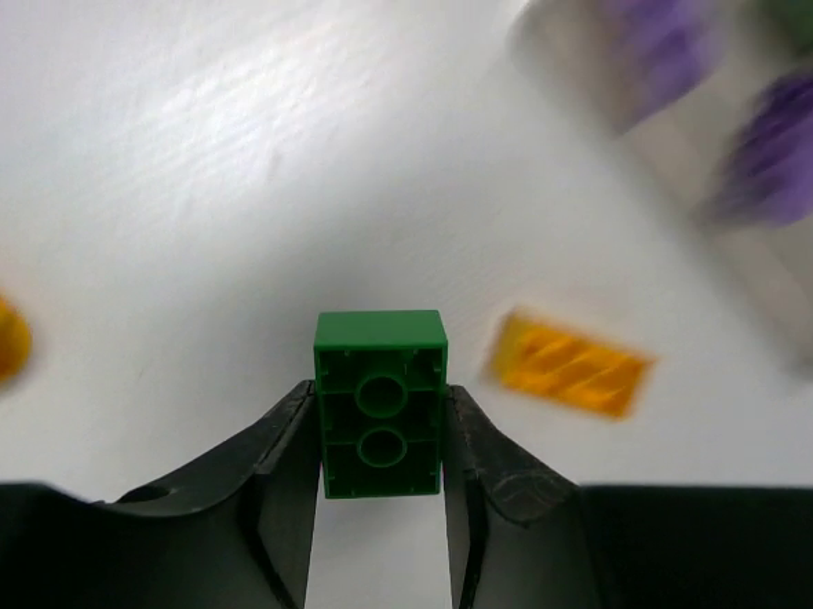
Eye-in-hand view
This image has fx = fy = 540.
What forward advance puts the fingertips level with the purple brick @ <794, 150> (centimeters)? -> Roughly 10.4 cm.
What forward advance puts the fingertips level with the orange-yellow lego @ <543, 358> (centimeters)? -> Roughly 4.8 cm.
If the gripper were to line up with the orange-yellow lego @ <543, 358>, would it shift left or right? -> Right.
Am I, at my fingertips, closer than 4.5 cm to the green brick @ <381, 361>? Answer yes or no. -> Yes.
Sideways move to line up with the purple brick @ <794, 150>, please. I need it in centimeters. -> Right: 15.5 cm.
